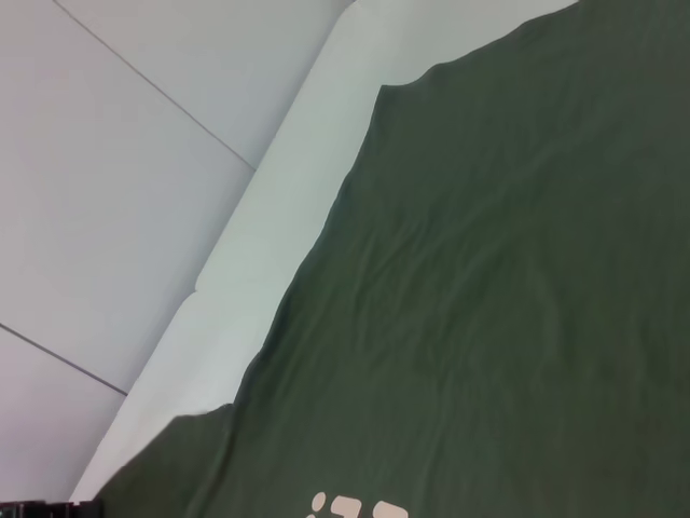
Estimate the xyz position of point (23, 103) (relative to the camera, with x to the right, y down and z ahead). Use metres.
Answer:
(-0.397, -0.192, 0.797)

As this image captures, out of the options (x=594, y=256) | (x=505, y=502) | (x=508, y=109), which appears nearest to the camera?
(x=505, y=502)

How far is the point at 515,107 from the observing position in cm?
57.9

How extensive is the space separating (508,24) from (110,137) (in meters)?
0.515

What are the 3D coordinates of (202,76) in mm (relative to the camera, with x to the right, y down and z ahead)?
(-217, -270, 955)

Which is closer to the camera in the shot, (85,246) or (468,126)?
(468,126)

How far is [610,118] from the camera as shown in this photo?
0.480 meters

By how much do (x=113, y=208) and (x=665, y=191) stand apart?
67.3 cm

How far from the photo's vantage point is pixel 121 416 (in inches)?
31.99

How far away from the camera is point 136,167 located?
87.8 cm

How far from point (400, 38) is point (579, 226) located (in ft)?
1.759

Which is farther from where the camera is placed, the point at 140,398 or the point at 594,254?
the point at 140,398

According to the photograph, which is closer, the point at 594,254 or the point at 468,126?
the point at 594,254

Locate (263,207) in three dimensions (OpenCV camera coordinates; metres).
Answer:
(-0.119, -0.073, 0.880)

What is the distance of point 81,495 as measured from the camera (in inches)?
29.82

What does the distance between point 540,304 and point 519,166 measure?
0.148m

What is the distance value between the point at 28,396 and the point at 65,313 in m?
0.104

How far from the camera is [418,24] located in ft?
2.849

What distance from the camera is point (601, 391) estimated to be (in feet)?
1.156

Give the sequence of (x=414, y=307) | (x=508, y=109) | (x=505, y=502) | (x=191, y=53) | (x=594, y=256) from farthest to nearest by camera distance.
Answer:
(x=191, y=53)
(x=508, y=109)
(x=414, y=307)
(x=594, y=256)
(x=505, y=502)

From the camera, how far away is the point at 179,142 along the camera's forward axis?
0.921 m

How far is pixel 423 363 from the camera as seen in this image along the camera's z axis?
46.4 cm

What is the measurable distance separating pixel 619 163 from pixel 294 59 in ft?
2.383
